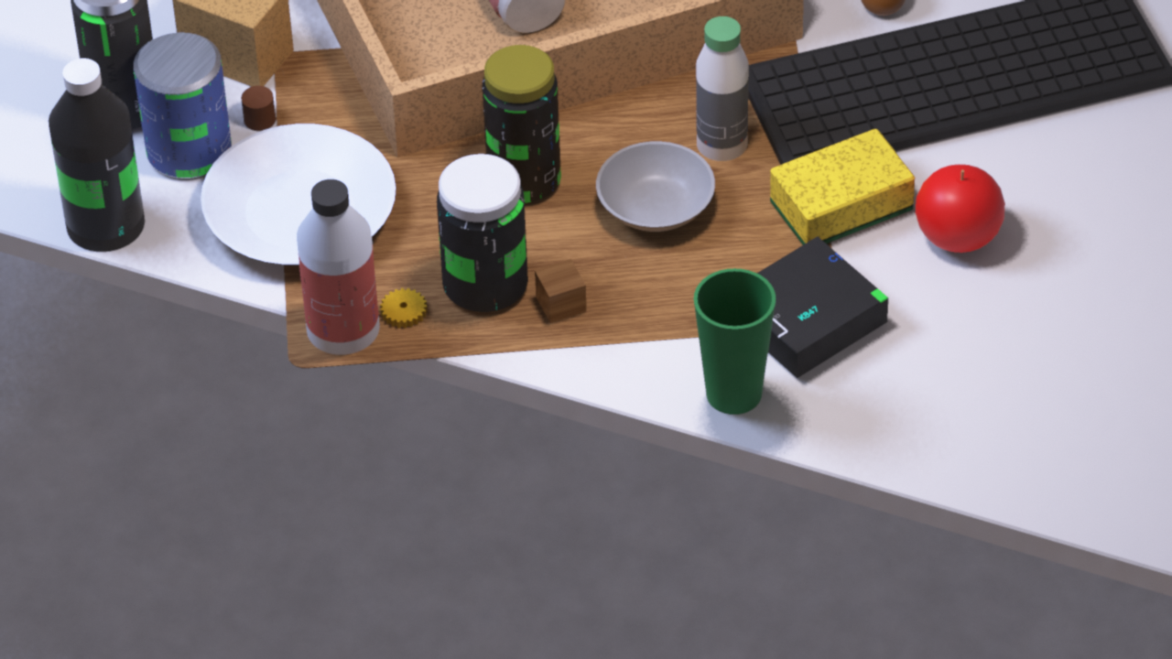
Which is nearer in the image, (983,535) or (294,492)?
(983,535)

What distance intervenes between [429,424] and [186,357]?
0.956 ft

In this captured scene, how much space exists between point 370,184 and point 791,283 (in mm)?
380

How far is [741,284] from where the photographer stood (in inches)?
128.17

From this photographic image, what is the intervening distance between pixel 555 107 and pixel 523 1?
0.194 metres

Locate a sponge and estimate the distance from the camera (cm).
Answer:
(842,189), 340.7 cm

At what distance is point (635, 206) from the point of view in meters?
3.449

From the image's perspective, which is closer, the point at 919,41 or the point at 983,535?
the point at 983,535

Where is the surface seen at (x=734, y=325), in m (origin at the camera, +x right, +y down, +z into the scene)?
(0.120, -0.003, 3.287)

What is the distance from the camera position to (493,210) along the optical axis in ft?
10.781

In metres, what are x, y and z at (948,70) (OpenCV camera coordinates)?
(0.315, -0.225, 3.532)

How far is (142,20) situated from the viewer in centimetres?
344.8

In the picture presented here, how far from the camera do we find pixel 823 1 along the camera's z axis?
3.619 meters

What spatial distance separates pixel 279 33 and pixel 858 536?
1057mm

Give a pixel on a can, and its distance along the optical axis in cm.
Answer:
(182, 104), 341.9 cm

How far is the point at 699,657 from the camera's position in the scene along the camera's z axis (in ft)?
13.815

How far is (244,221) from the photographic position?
11.303ft

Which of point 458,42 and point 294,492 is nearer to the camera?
point 458,42

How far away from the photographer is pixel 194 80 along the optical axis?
3413mm
